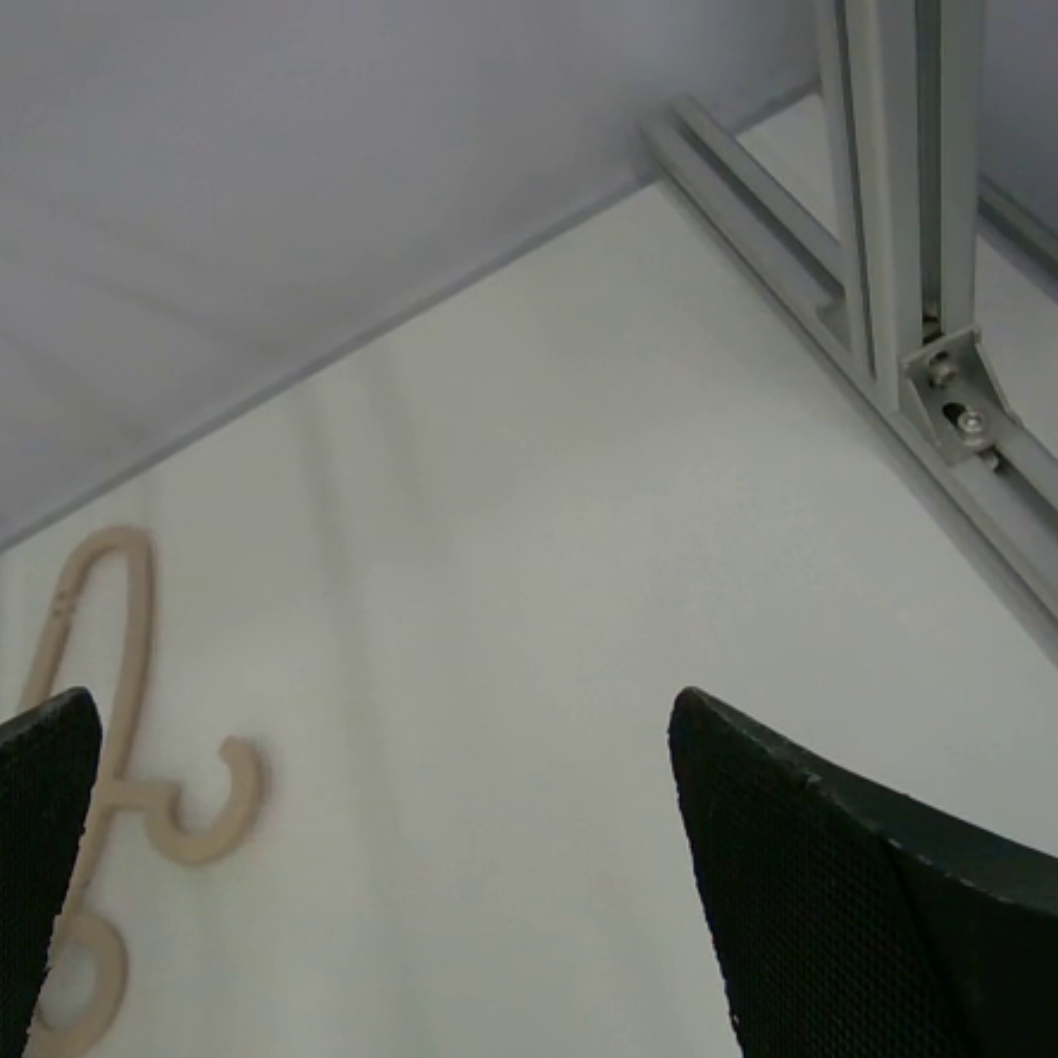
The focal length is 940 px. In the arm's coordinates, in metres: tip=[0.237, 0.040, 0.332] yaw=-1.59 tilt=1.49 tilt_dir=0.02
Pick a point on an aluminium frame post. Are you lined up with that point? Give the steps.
Aluminium frame post: pixel (892, 215)
Where the gripper would land if lowered straight down: (733, 1028)
Error right in the image ≈ 0.142 m
Error up in the image ≈ 0.256 m
Image right, in the arm's axes = (cos(yaw), sin(yaw)) = (cos(-1.59), sin(-1.59)) = (-0.019, -1.000)
Image up, in the arm's axes = (-sin(yaw), cos(yaw)) = (1.000, -0.019)
Move = error right · image right + error up · image up = 0.142 · (-0.019, -1.000) + 0.256 · (1.000, -0.019) = (0.253, -0.147) m
Goal = tip + move = (0.237, 0.040) + (0.253, -0.147) = (0.490, -0.107) m
Length of the move = √(0.253² + (-0.147)²) = 0.293 m
Lined up (within 0.02 m)? 0.293 ≥ 0.02, so no
